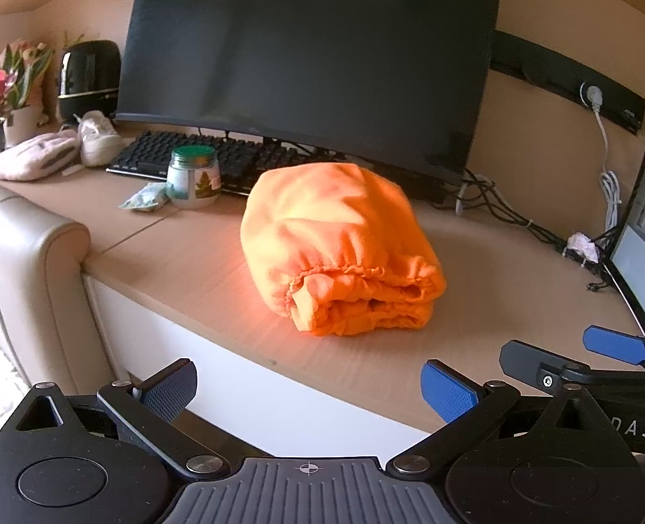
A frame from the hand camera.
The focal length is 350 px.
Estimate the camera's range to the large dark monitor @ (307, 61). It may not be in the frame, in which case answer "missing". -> 51.6 centimeters
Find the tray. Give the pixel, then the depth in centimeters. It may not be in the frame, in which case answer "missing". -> missing
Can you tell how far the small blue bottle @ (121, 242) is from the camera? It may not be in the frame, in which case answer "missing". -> missing
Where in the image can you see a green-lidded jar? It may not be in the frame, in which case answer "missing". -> (193, 176)
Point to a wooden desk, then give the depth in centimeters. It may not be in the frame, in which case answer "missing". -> (194, 268), 41.4 centimeters
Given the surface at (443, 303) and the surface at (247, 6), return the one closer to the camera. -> The surface at (443, 303)
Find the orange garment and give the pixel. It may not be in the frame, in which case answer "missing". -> (335, 244)
